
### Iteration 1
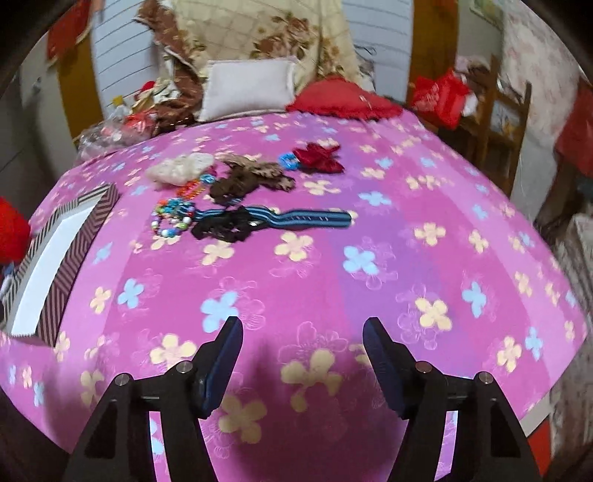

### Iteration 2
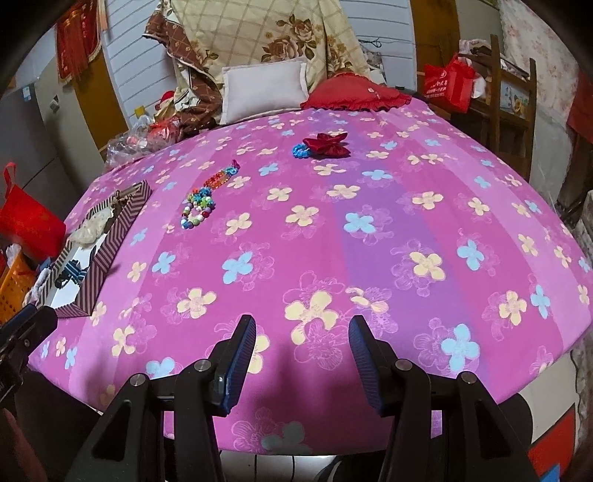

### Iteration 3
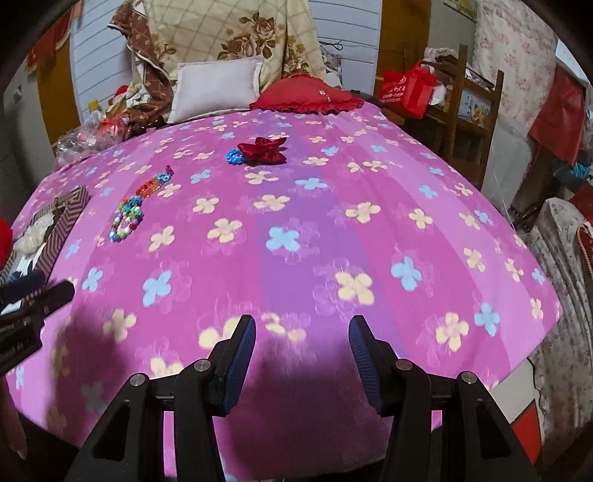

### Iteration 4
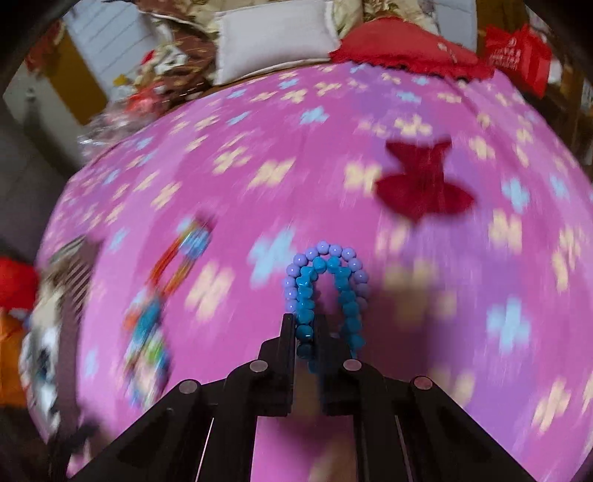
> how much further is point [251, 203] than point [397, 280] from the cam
My estimate is 5.9 centimeters.
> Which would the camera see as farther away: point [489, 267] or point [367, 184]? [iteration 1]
I'd go with point [367, 184].
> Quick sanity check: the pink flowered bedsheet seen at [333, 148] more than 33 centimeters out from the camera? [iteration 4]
No.
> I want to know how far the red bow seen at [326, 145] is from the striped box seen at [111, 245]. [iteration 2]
My estimate is 41.6 centimeters.
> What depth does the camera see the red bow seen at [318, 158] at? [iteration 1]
About 33.6 centimeters.
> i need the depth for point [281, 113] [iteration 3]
It's about 61.2 centimeters away.
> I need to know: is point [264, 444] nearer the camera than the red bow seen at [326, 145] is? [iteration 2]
Yes.
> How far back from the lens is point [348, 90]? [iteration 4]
27.4 centimeters or so.
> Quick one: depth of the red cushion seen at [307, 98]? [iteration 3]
I'd say 61.3 centimeters.
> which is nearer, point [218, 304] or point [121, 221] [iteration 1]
Point [218, 304].
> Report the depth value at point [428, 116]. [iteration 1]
Close to 83.2 centimeters.
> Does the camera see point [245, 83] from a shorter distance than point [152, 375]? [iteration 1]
No.
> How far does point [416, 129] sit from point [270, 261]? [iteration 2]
Straight line: 51.8 centimeters.
